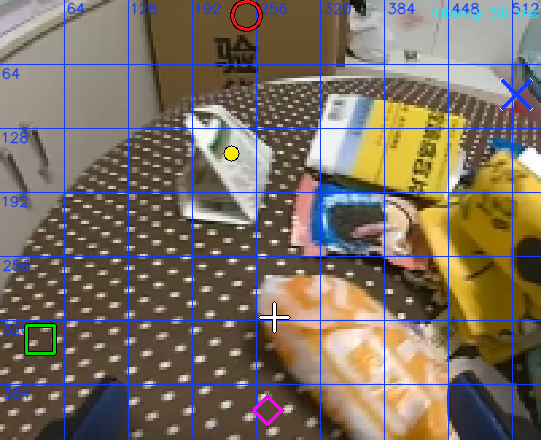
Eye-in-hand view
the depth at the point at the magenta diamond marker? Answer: 154 mm
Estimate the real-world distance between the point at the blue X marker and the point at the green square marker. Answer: 1758 mm
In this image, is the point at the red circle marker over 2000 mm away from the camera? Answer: no
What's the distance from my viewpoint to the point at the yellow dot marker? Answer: 224 mm
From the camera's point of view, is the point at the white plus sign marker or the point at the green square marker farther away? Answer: the point at the green square marker
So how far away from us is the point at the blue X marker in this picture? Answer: 1350 mm
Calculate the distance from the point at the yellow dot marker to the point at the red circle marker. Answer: 735 mm
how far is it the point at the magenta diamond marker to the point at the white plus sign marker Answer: 49 mm
